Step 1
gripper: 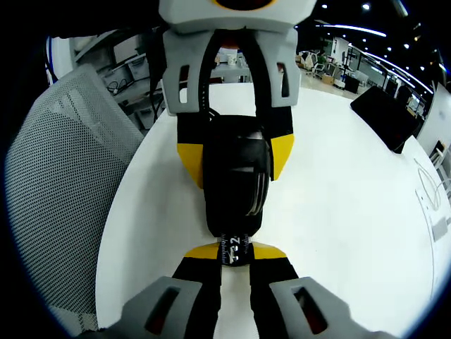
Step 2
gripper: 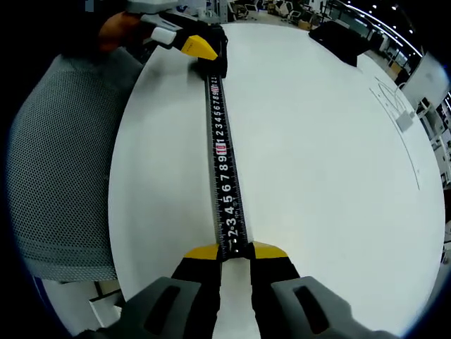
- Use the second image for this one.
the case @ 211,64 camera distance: 17.8 cm
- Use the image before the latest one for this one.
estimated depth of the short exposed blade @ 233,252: 10.4 cm
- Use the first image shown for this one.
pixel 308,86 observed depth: 262.8 cm
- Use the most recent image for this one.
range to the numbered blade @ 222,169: 13.7 cm
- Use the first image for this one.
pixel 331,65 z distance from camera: 285.5 cm
